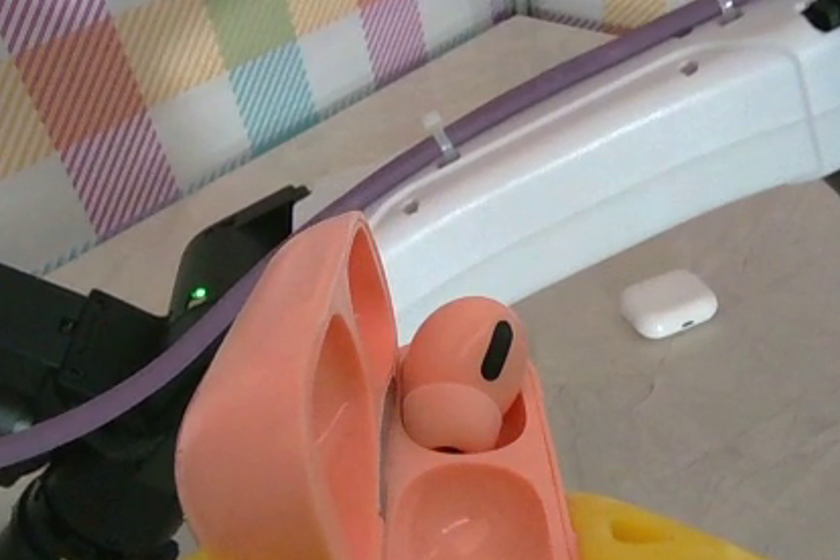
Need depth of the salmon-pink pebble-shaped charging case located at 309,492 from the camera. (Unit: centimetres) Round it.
6 cm.

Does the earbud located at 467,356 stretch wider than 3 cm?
No.

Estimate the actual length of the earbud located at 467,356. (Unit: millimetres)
21 mm.

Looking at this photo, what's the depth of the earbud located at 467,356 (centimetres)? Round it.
9 cm.

